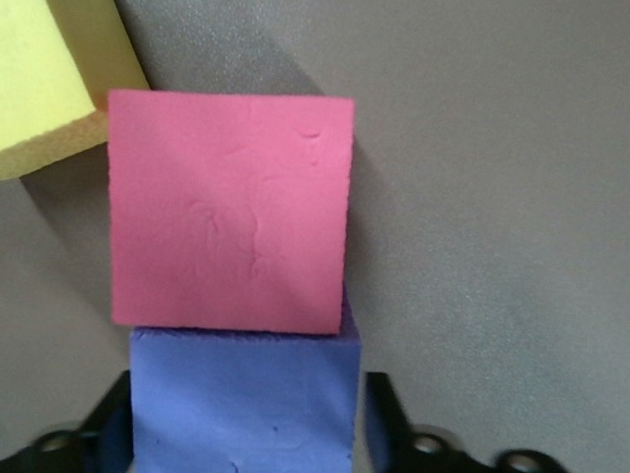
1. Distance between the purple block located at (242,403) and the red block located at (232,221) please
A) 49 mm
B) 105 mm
A)
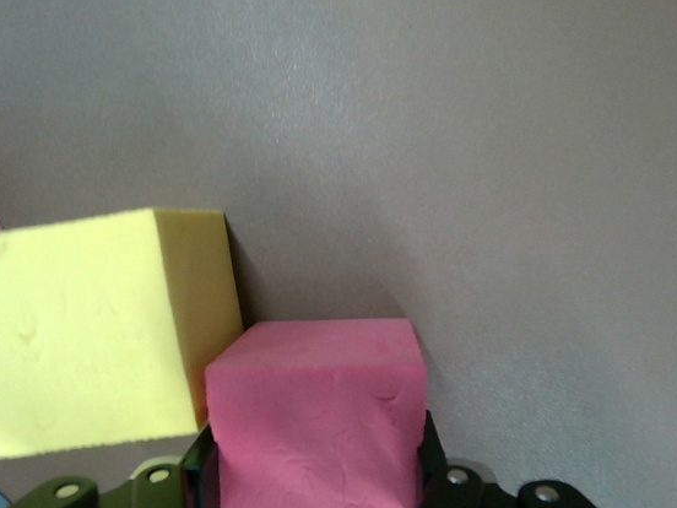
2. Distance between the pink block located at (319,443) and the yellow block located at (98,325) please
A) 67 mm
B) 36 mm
A)
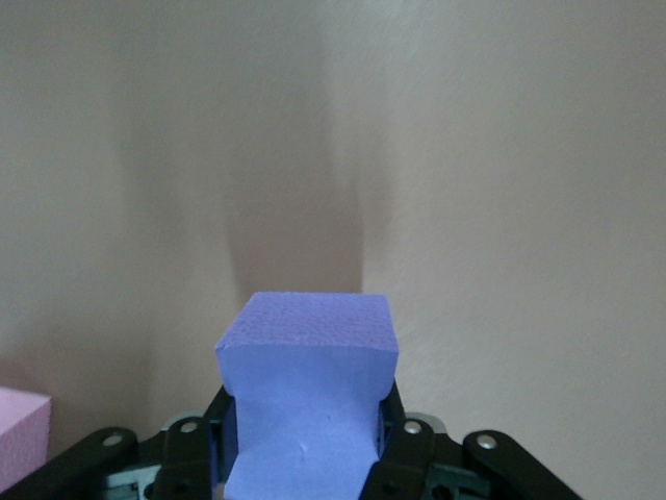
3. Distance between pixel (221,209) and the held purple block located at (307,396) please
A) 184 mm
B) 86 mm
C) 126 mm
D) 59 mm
C)
